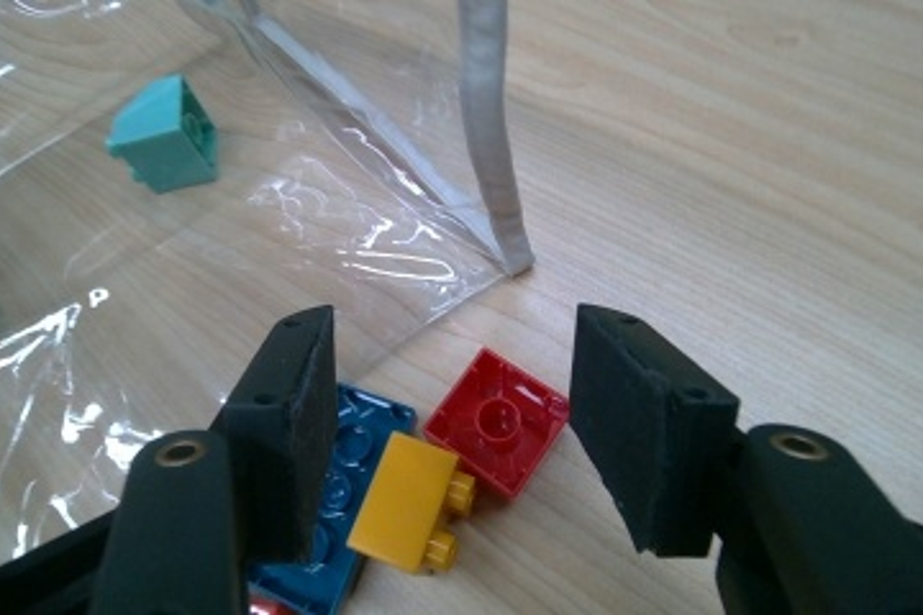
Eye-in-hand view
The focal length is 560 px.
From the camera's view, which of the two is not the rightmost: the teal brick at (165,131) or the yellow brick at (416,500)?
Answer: the teal brick
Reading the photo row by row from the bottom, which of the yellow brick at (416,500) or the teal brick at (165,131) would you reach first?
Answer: the yellow brick
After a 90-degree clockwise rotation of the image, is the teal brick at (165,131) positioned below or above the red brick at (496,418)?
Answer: above
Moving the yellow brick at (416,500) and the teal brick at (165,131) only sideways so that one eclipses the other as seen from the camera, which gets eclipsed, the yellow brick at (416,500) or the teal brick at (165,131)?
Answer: the teal brick
